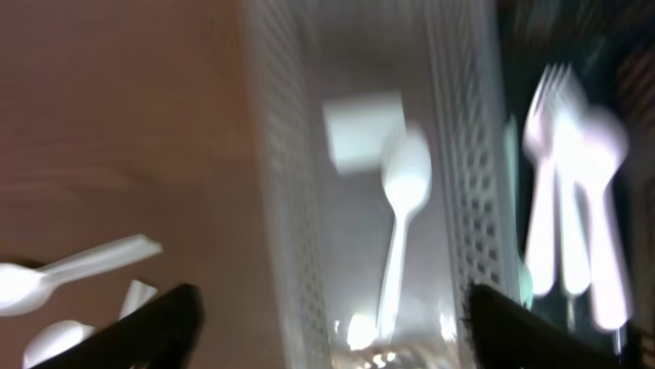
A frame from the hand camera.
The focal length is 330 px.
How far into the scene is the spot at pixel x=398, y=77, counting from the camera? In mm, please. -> 275 millimeters
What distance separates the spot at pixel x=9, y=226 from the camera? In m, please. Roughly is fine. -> 0.31 meters
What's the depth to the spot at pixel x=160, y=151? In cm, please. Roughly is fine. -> 29 centimeters
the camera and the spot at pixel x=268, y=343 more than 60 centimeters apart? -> No
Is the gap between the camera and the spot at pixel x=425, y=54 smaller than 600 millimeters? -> Yes
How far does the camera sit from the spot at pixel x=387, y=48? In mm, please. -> 276 millimeters
